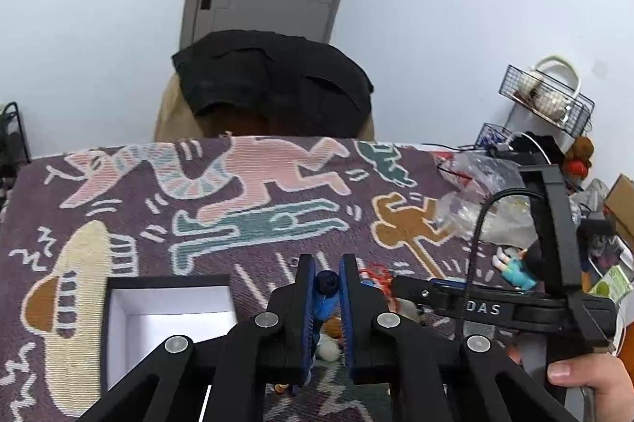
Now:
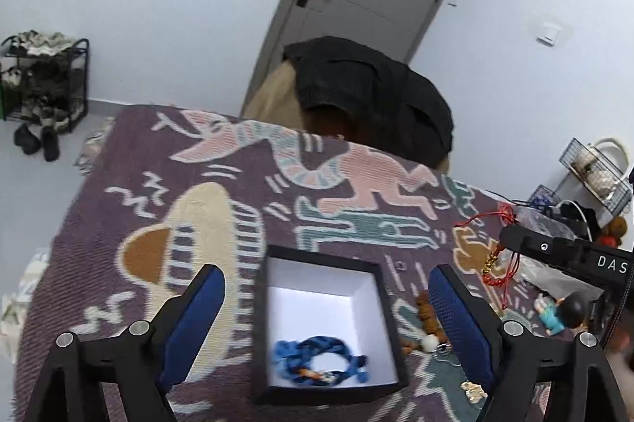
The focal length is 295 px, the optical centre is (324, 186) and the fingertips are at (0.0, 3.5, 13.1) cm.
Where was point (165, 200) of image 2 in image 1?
[55, 250]
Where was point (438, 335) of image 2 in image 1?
[340, 340]
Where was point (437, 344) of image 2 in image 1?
[338, 352]
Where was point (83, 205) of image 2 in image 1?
out of view
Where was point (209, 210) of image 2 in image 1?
[89, 250]
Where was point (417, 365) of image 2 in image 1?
[319, 378]
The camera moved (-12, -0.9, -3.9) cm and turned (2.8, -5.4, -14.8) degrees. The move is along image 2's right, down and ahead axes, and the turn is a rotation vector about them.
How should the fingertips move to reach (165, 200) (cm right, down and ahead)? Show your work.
Same point in image 1: (55, 250)
Lens distortion: too large to triangulate
Estimated depth ≈ 28.3 cm
Right of the camera ≈ -17.0 cm
Down from the camera ≈ 1.5 cm
Offset = (right, down, depth) − fingertips = (-17.0, 1.5, 28.3) − (0.0, 3.5, 13.1) = (-17.0, -2.0, 15.2) cm
Between the fingers? no
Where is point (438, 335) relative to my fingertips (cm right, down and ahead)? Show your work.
Same point in image 1: (340, 340)
Lens distortion: too large to triangulate
Estimated depth ≈ 26.9 cm
Right of the camera ≈ 12.1 cm
Down from the camera ≈ 15.9 cm
Offset = (right, down, depth) − fingertips = (12.1, 15.9, 26.9) − (0.0, 3.5, 13.1) = (12.1, 12.4, 13.8) cm
Between the fingers? no
